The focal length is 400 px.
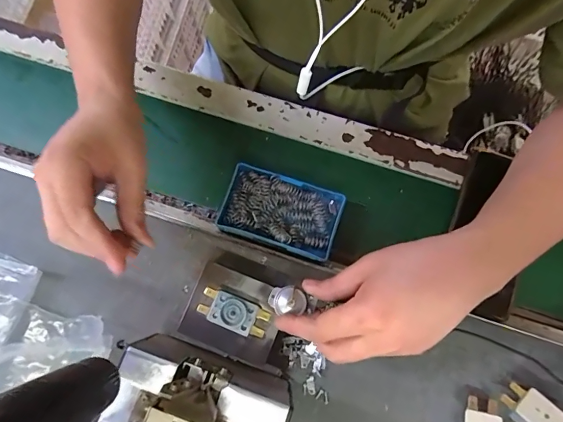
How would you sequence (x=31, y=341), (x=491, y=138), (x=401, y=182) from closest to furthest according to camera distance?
(x=31, y=341) < (x=401, y=182) < (x=491, y=138)

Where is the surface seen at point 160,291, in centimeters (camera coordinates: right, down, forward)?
(-11.3, 7.5, 37.0)

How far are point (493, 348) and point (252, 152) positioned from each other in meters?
0.300

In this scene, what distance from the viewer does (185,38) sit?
1001 mm

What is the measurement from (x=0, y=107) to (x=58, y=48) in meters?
0.090

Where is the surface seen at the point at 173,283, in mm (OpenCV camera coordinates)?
(-101, 68, 371)

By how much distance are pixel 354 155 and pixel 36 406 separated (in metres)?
0.345

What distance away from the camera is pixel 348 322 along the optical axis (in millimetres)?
269

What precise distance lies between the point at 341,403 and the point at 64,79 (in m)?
0.445

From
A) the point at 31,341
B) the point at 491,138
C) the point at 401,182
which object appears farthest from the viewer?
the point at 491,138

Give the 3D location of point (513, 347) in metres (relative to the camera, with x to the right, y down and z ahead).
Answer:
(0.209, 0.122, 0.356)

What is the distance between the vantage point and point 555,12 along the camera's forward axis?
0.280m

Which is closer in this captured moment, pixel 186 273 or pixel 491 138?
pixel 186 273

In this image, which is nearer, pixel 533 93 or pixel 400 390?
pixel 400 390

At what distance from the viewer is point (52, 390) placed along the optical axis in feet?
0.649

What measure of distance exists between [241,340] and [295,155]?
204 millimetres

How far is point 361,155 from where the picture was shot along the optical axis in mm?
426

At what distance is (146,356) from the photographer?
11.22 inches

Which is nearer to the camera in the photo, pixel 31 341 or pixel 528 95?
pixel 31 341

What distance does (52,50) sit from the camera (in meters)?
0.447

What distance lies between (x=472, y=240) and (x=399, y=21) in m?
0.178

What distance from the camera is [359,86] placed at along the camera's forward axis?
435 mm

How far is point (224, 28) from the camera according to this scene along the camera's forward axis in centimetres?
49.5
